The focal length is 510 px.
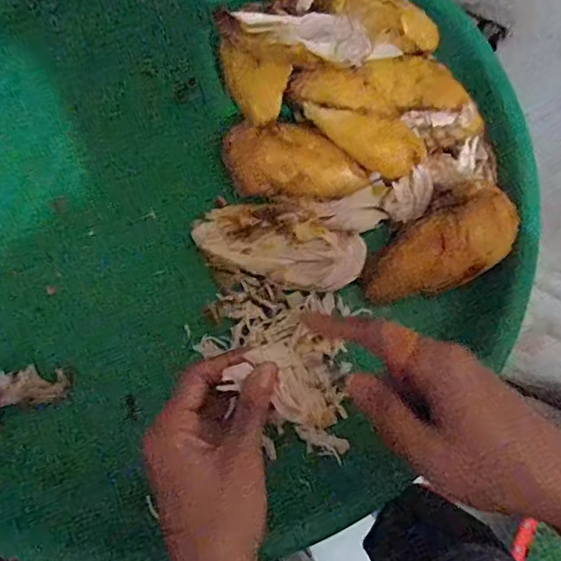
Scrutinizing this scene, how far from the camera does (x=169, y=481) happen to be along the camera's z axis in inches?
10.86

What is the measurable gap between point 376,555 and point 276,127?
0.655 meters

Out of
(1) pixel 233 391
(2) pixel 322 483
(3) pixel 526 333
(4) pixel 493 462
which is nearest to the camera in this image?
(4) pixel 493 462

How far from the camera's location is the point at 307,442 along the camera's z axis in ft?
1.269

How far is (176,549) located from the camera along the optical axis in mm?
269

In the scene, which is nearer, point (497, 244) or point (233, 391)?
point (233, 391)

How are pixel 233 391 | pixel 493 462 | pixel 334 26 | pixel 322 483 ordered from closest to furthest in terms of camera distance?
pixel 493 462 → pixel 233 391 → pixel 322 483 → pixel 334 26

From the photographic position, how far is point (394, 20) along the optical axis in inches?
17.59

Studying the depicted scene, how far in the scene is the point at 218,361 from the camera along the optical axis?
0.314 m

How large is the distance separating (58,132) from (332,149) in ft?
0.833

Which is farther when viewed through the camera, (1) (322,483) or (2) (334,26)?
(2) (334,26)

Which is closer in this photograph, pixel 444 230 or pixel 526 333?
pixel 444 230

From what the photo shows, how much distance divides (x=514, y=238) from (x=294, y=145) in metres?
0.189

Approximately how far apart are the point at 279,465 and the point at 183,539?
124 mm

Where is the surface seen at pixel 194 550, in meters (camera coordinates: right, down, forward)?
(-0.045, 0.143, 0.269)

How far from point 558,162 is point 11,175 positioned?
0.615 metres

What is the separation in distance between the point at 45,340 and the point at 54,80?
9.84 inches

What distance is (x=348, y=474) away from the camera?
14.93 inches

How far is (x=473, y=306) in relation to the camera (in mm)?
402

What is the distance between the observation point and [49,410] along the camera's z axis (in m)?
0.384

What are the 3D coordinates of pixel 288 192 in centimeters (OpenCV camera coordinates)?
(0.6, -7.3, 42.2)

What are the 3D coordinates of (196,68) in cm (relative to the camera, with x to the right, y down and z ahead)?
(-8.3, -20.9, 50.1)

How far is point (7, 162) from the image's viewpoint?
457mm
